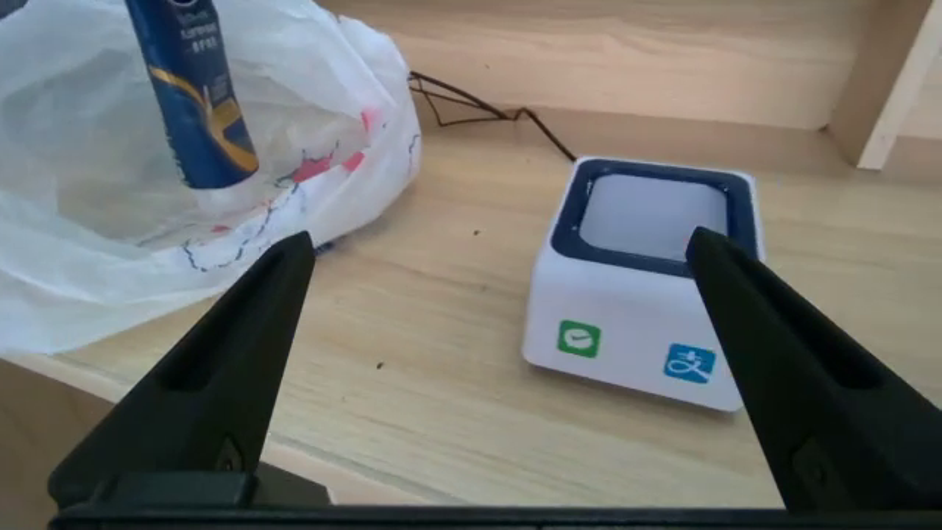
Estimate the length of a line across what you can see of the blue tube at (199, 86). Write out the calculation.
Physical span ≈ 5.3 cm
Edge pixels: (158, 99), (229, 77)
Apparent span = √((229 - 158)² + (99 - 77)²) = 74 px
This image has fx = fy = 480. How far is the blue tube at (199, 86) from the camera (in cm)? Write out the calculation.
Distance from the camera = focal length × physical span / apparent span = 480 × 5.3 / 74 = 34.4 cm
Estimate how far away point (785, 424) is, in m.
0.083
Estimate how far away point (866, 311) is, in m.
0.276
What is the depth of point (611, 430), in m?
0.217
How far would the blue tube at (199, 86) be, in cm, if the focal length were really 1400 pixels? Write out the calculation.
Distance from the camera = focal length × physical span / apparent span = 1400 × 5.3 / 74 = 100.3 cm
